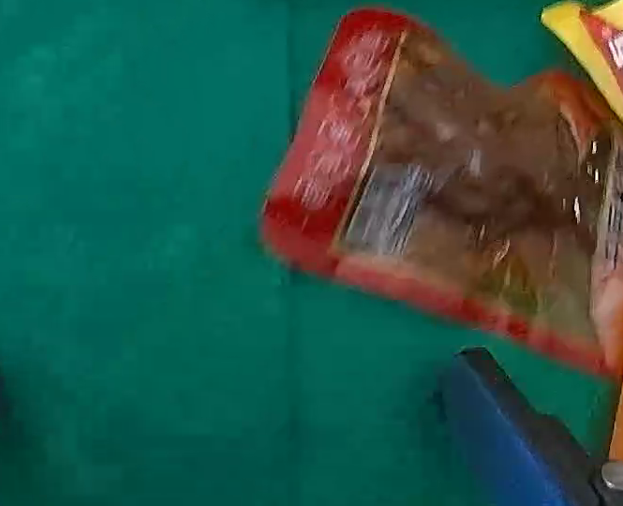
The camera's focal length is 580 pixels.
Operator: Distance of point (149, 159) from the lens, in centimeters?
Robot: 13.1 cm.
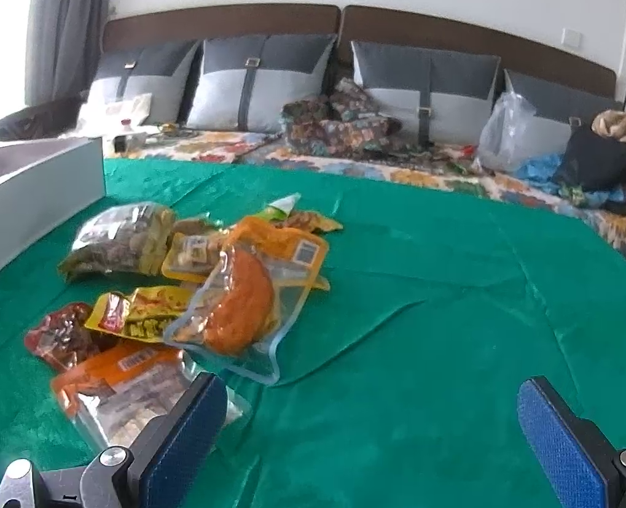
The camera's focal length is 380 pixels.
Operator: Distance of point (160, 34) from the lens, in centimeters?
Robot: 150.7 cm.
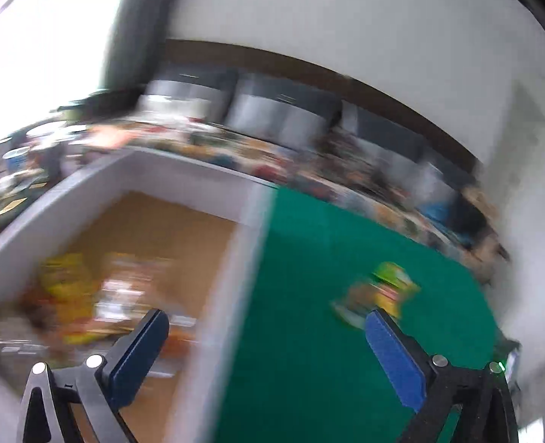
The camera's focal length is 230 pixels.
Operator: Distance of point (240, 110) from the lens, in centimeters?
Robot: 128.5 cm.
